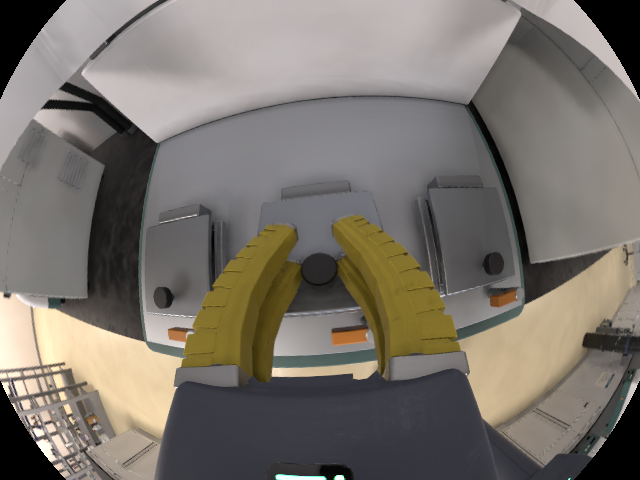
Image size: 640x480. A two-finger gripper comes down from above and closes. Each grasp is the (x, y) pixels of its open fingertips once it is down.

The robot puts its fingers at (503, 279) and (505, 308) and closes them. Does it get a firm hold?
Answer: Yes

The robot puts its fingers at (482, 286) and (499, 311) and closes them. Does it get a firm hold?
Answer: Yes

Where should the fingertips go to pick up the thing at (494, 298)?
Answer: [[495, 281], [497, 310]]

